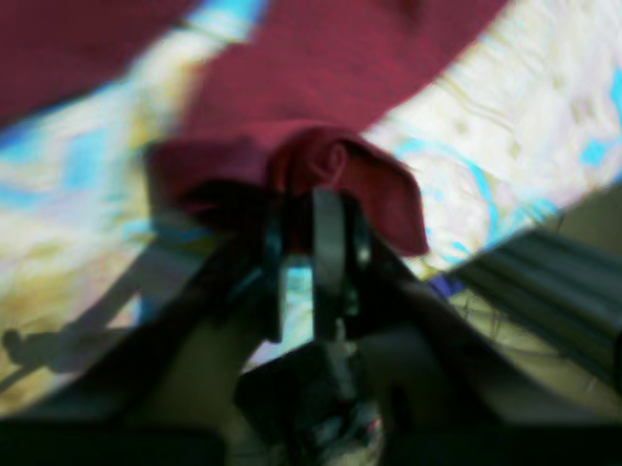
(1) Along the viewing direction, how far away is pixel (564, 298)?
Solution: 9.5 in
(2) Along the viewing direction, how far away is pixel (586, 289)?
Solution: 9.3 in
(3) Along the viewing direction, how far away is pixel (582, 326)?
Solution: 9.1 in
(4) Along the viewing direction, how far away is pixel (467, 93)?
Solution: 5.8 in
